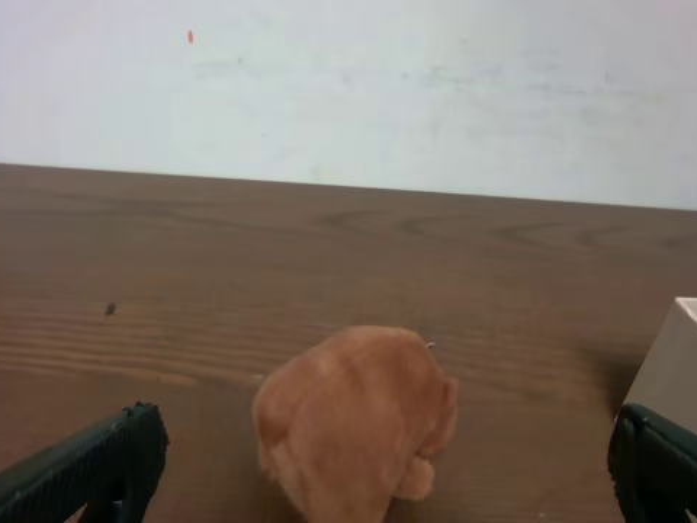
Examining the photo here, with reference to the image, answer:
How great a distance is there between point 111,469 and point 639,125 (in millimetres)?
624

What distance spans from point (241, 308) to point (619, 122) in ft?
1.558

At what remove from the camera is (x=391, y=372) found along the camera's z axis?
226mm

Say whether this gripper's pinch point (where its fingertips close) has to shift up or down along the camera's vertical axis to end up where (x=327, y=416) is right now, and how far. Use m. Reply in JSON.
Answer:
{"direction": "down", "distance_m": 0.036}

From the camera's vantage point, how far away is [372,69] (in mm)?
524

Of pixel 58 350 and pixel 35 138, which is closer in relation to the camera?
pixel 58 350

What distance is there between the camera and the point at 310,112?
0.558m

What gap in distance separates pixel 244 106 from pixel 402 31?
0.201m

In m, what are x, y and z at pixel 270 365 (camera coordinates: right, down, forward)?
(-0.054, 0.074, 0.339)

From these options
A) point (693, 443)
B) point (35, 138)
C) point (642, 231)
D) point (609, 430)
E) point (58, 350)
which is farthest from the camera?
point (35, 138)

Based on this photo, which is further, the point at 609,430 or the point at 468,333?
the point at 468,333

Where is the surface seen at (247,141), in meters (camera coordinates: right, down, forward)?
(-0.122, -0.146, 0.585)

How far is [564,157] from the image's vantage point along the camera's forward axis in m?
0.558

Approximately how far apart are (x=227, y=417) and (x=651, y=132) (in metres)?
0.557

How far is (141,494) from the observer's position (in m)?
0.093

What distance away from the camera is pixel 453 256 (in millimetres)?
473

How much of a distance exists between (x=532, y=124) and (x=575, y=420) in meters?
0.364

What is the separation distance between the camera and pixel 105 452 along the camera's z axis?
83 mm

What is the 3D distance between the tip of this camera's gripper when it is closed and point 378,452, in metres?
0.128

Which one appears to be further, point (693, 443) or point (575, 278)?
point (575, 278)

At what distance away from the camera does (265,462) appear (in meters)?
0.242

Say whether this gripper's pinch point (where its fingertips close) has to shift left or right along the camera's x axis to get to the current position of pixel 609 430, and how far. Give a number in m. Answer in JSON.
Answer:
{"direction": "right", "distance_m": 0.165}

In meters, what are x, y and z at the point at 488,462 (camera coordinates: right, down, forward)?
(0.084, 0.120, 0.275)

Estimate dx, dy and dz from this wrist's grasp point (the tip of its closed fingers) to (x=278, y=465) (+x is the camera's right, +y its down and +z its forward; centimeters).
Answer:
(-3.8, 6.1, 12.6)

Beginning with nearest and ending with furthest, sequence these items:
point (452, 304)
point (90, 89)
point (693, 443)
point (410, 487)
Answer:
point (693, 443)
point (410, 487)
point (452, 304)
point (90, 89)

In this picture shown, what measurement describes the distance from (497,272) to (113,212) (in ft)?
1.347

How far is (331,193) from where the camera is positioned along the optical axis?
1.924 ft
